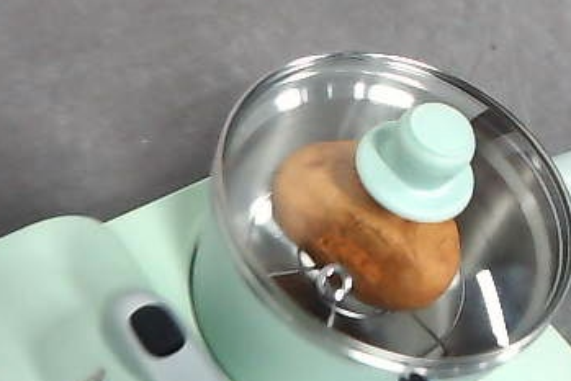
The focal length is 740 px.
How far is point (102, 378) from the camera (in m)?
0.305
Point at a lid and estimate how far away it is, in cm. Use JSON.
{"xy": [368, 98], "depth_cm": 36.1}
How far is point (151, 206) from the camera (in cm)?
38.7
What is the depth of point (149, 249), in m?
0.371
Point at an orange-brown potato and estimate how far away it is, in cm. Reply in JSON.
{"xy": [401, 262], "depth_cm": 30.4}
